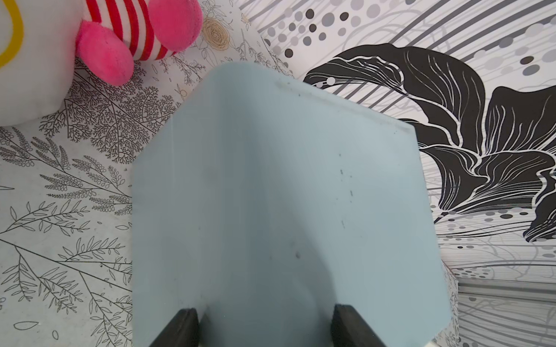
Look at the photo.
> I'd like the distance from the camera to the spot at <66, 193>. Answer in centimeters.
The spot at <66, 193> lies at roughly 17.5 centimeters from the camera.
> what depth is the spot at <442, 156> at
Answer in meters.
From the viewpoint of this photo, the spot at <442, 156> is 0.429 meters away.
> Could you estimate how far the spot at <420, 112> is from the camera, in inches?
The spot at <420, 112> appears at a camera distance of 15.0 inches.
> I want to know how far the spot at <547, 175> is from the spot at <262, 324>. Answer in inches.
The spot at <262, 324> lies at a distance from the spot at <547, 175> of about 20.4 inches.
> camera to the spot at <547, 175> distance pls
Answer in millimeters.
In this image, the depth of the spot at <547, 175> is roughly 402 millimeters.
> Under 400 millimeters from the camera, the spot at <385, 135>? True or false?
true
